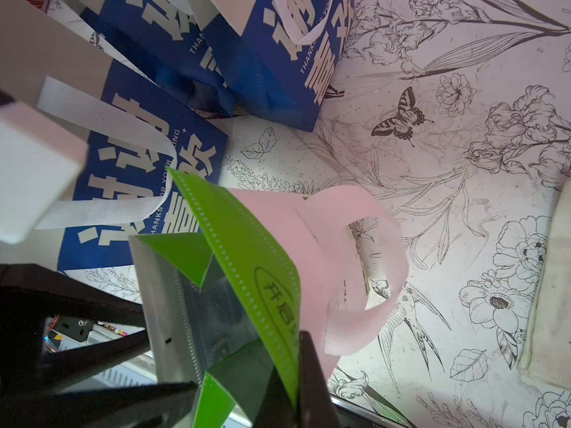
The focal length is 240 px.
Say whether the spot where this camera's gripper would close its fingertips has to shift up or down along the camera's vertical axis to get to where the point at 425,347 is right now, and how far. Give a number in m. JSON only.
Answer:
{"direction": "down", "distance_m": 0.131}

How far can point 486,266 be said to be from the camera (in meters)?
0.33

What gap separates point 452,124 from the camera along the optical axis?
13.89 inches

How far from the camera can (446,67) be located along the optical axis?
0.36 metres

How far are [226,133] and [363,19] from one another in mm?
290

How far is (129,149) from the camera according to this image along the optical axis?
26.8cm

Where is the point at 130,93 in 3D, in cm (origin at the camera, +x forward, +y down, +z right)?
(25.7, -11.8, -16.1)

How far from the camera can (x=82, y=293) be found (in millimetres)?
116

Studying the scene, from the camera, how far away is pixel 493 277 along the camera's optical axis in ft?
1.08

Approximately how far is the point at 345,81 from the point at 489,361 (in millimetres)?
443

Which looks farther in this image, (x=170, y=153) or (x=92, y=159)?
(x=170, y=153)

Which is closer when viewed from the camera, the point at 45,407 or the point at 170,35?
the point at 45,407

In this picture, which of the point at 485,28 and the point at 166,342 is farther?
the point at 485,28

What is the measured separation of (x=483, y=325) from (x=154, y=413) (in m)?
0.41

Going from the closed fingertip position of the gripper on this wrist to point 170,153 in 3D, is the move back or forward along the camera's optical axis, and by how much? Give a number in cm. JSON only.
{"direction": "forward", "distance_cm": 17.8}

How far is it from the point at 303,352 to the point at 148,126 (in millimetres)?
250

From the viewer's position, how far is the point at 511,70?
0.34 meters

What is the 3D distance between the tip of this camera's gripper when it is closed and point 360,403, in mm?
353

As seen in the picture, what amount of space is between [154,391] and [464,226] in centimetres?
40.1

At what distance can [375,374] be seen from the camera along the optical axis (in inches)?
13.94

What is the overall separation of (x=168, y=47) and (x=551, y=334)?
58.4 centimetres

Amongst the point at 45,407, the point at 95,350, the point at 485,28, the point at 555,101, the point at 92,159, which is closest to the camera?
the point at 45,407

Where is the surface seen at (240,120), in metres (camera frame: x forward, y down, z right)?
(0.423, -0.152, -0.078)

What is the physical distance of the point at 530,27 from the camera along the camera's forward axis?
0.34 m

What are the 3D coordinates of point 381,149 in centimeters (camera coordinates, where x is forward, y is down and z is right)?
(37.2, -9.5, 15.2)

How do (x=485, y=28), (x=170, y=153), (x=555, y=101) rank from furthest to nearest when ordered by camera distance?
(x=485, y=28) > (x=555, y=101) > (x=170, y=153)

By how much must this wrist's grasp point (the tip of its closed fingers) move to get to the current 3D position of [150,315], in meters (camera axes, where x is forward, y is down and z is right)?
(0.033, 0.000, -0.074)
